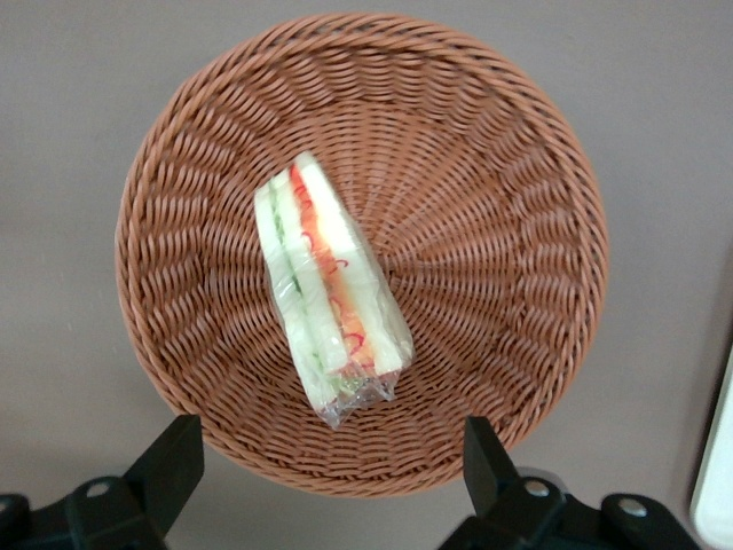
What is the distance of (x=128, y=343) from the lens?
330 millimetres

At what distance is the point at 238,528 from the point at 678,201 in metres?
0.42

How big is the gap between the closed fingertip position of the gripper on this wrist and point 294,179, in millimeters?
150

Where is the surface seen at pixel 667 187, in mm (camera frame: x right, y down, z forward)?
(206, -65, 306)

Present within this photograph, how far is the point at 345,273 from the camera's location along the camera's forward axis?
8.71 inches

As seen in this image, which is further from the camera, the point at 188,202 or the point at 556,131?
the point at 188,202

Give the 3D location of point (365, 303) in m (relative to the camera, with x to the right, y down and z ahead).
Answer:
(-0.002, 0.010, 0.212)

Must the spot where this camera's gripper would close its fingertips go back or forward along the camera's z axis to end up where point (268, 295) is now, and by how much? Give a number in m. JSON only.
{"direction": "forward", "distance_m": 0.139}

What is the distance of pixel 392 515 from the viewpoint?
0.36 metres

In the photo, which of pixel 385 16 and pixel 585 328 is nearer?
pixel 385 16

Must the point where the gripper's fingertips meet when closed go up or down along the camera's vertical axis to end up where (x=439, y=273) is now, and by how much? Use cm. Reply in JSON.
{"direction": "up", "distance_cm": 5.8}

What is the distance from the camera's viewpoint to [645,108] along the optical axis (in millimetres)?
296

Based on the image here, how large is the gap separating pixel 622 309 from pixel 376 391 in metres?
0.22

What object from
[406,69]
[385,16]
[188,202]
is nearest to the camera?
[385,16]

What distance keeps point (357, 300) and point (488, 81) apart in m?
0.14

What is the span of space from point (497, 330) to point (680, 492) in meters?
0.21

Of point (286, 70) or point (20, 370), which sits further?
point (20, 370)

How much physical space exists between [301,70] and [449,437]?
0.821 ft

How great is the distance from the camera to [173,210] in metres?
0.28

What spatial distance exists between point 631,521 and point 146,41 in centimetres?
34.9

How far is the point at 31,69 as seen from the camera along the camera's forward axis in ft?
0.96

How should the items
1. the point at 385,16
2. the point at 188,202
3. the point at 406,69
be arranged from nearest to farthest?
the point at 385,16 → the point at 406,69 → the point at 188,202

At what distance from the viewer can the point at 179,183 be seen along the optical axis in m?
0.27

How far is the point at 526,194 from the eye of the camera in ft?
0.92

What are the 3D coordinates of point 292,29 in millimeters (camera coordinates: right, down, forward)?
(-41, -133, 233)

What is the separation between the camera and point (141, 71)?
292 mm

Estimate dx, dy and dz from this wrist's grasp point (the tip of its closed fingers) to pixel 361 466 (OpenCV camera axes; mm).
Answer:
(6, 75, 139)
